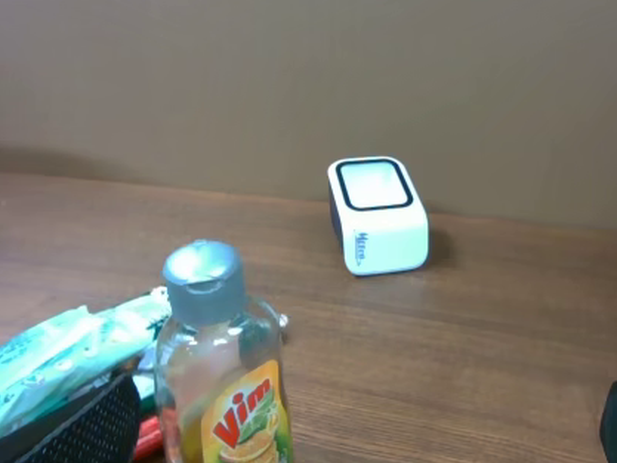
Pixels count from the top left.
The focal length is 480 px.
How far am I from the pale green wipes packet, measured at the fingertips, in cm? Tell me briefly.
Right now, the pale green wipes packet is 30.3 cm from the gripper tips.
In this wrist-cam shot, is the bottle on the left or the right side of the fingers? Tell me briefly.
The bottle is positioned to the gripper's left.
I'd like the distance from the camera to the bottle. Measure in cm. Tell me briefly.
The bottle lies at roughly 20.0 cm from the camera.
